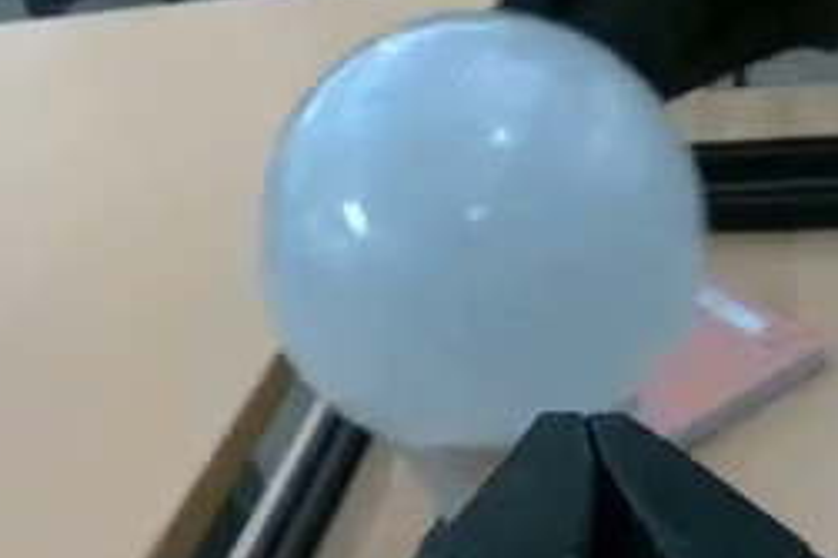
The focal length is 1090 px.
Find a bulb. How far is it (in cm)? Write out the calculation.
Location: (482, 198)
Edges: (265, 230), (702, 230)
Apparent span = 702 − 265 = 437 px
Real span ≈ 5.5 cm
Distance from the camera = focal length × real span ÷ apparent span = 1090 × 5.5 ÷ 437 = 13.7 cm
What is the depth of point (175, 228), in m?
0.730
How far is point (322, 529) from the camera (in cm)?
47.9
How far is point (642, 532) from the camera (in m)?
0.079
